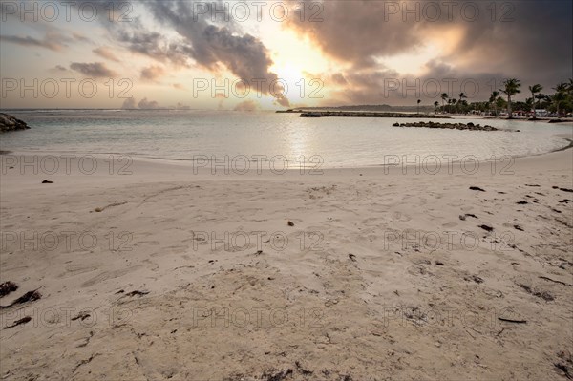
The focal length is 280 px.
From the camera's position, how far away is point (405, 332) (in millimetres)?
3227

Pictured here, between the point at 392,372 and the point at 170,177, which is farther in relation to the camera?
the point at 170,177

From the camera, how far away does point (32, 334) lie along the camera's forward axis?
3.33 m

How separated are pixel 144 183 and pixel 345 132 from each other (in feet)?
111

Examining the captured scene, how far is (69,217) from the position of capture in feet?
21.8

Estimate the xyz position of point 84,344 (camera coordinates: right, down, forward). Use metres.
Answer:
(-2.22, 1.69, 3.12)

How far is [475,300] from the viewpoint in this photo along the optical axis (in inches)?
149

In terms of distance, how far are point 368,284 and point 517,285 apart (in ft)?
7.11

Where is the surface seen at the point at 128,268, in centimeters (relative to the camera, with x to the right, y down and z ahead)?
(-260, 129, 466)

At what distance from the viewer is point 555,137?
2867 centimetres

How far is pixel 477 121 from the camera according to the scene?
72938 mm

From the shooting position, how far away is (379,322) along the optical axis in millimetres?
3381

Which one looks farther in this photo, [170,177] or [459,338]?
[170,177]

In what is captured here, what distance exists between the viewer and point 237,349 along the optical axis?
299 centimetres

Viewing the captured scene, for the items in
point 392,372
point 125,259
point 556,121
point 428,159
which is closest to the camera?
point 392,372

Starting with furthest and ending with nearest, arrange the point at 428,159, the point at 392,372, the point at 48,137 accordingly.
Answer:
the point at 48,137, the point at 428,159, the point at 392,372

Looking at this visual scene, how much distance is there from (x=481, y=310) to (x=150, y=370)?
12.8 feet

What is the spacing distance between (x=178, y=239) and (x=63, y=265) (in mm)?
1850

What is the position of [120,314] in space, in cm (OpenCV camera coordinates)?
(-208, 156, 356)

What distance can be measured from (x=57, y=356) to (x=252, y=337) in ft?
6.65

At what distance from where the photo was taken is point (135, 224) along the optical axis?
630 centimetres

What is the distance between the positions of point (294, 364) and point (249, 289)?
1.33 m

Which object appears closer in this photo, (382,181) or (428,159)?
(382,181)
